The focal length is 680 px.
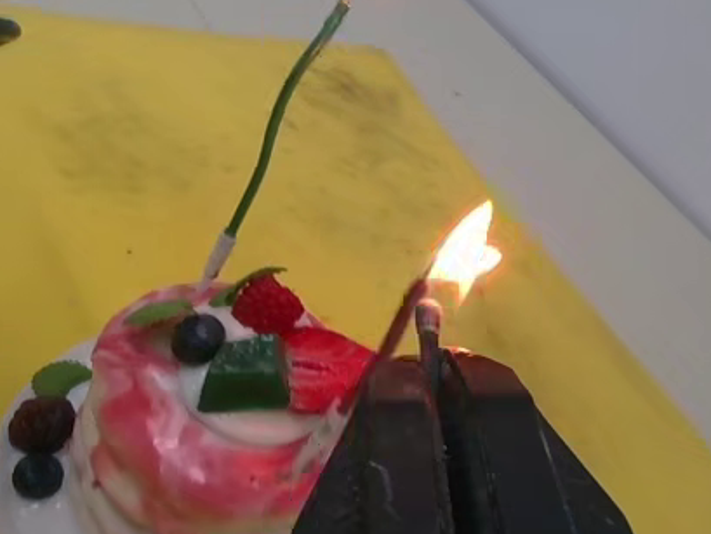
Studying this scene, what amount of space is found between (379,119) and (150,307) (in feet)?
1.092

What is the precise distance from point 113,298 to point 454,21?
1.940ft

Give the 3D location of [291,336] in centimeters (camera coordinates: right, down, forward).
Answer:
(-1.9, 2.1, 20.2)

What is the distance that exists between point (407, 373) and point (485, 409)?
13mm

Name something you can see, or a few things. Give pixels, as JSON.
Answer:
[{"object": "green candle", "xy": [275, 133]}, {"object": "lit match", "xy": [430, 312]}]

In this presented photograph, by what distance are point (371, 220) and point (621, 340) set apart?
18.4 cm

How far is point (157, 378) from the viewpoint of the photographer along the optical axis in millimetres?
184

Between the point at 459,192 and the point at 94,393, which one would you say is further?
the point at 459,192

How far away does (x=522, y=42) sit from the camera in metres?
0.785

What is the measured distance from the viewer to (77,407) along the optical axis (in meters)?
0.229

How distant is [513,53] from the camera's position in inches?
30.15

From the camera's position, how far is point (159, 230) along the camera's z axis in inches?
13.01

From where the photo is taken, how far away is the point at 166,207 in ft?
1.133

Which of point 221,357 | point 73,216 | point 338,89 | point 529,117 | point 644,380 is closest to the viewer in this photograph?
point 221,357

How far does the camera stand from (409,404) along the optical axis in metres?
0.076

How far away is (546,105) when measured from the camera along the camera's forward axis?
692 millimetres

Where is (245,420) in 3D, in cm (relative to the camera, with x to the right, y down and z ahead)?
(-2.9, 4.1, 18.0)

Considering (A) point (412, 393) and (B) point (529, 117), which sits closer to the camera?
(A) point (412, 393)
